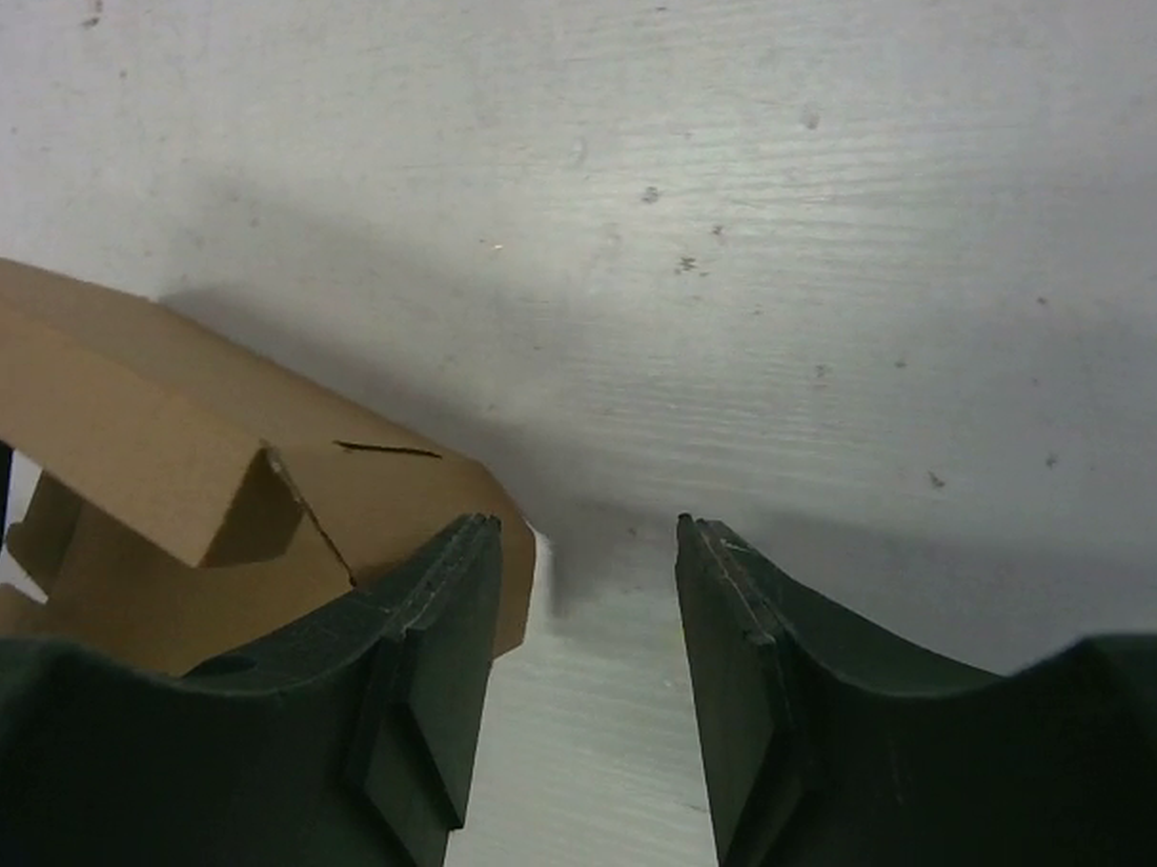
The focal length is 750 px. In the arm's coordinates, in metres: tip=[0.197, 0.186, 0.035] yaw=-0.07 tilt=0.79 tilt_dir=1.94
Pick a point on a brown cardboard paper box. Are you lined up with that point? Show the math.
Brown cardboard paper box: pixel (147, 408)
Spot straight below the gripper: (636, 462)
Offset right in the picture ~ -0.062 m
Offset up in the picture ~ 0.022 m
Picture right, in the arm's axes = (cos(yaw), sin(yaw)) = (cos(-0.07), sin(-0.07)) = (0.998, -0.070)
Picture up, in the arm's axes = (-sin(yaw), cos(yaw)) = (0.070, 0.998)
Move = offset right * picture right + offset up * picture up = -0.062 * (0.998, -0.070) + 0.022 * (0.070, 0.998) = (-0.060, 0.026) m
New position = tip + move = (0.197, 0.186) + (-0.060, 0.026) = (0.137, 0.212) m
Length of the move = sqrt((-0.060)**2 + 0.026**2) = 0.065 m
Lined up (within 0.02 m)? 0.065 >= 0.02, so no
